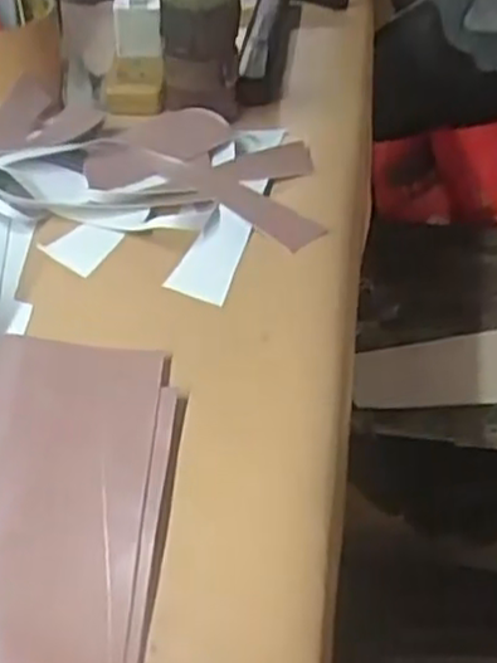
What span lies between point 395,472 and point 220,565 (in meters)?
0.267

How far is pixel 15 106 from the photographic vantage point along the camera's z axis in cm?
58.5

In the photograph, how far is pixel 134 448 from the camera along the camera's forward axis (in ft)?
1.263

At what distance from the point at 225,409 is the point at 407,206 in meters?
0.495

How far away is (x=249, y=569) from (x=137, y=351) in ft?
0.423

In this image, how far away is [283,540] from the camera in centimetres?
36.9

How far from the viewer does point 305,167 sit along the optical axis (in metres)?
0.550

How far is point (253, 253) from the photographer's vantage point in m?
0.487

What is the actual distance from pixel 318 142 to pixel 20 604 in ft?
1.203

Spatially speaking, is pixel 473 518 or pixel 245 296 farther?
pixel 473 518

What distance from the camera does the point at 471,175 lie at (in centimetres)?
84.9

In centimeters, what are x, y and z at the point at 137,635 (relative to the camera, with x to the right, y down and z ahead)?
(-4.3, 11.8, 32.6)

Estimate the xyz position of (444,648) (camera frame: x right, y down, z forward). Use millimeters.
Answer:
(176, 286, 783)

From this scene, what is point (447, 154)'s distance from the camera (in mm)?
844

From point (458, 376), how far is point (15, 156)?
355 mm

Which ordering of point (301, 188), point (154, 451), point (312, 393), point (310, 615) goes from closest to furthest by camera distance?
point (310, 615)
point (154, 451)
point (312, 393)
point (301, 188)

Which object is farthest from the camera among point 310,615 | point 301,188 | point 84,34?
point 84,34

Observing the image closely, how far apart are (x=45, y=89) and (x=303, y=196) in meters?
0.201

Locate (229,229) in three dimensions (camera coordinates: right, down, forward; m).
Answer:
(-0.011, -0.060, 0.494)

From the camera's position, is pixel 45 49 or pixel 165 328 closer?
pixel 165 328

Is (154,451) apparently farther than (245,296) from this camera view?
No

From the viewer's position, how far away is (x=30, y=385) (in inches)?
16.09

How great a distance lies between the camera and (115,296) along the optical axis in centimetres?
46.6
